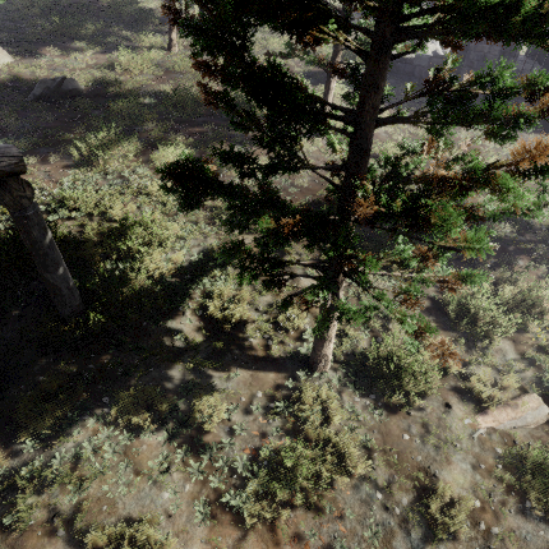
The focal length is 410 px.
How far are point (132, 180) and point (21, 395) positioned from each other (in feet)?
22.6

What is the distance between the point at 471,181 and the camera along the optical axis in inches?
129

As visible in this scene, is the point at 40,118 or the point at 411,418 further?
the point at 40,118

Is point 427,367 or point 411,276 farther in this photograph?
point 427,367

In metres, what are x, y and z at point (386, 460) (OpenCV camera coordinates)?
(1.84, 3.07, 6.54)

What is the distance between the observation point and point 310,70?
20.4 m

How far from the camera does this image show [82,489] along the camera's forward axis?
5492 millimetres

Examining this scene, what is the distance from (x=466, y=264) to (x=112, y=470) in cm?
942

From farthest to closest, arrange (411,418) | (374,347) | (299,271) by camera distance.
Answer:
(299,271)
(374,347)
(411,418)

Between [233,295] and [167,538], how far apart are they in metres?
4.80

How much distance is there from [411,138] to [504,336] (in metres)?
9.84

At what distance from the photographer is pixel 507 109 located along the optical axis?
4500 mm

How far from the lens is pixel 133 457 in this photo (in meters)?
6.04

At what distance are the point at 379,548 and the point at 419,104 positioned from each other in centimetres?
1805

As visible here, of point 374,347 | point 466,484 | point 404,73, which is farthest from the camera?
point 404,73

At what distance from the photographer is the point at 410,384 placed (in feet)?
23.8

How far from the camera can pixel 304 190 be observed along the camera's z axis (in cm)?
1258

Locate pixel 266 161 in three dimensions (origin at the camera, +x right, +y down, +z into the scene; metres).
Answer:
(-0.27, -3.60, 13.41)

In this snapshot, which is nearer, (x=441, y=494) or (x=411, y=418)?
(x=441, y=494)

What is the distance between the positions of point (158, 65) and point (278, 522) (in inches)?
768

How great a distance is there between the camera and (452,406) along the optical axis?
292 inches

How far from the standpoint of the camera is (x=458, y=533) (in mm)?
5748

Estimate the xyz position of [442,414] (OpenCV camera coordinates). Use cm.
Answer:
(302, 253, 721)
